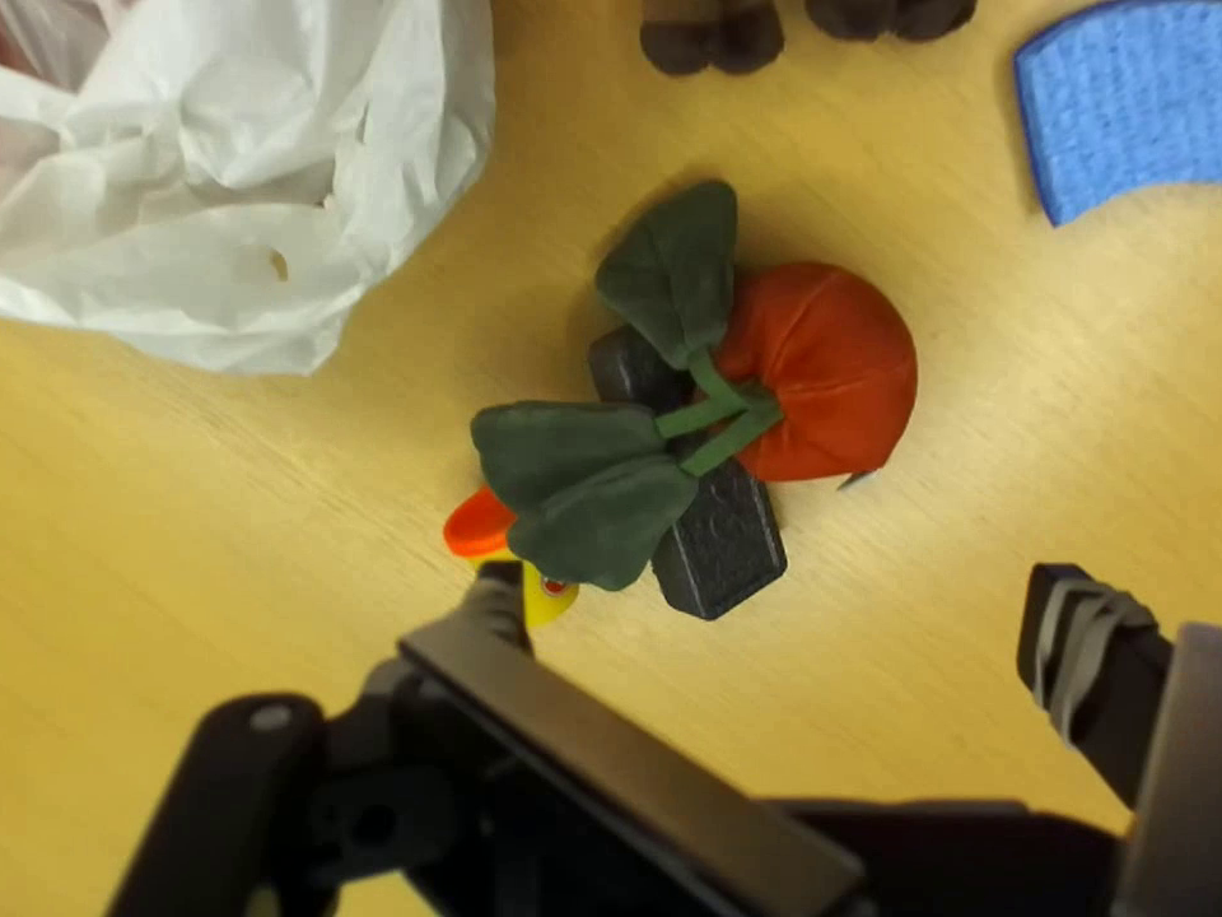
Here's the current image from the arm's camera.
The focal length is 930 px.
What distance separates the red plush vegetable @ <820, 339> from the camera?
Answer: around 33.9 centimetres
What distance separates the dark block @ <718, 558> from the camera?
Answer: around 39.7 centimetres
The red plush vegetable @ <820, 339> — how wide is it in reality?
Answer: around 6.9 centimetres
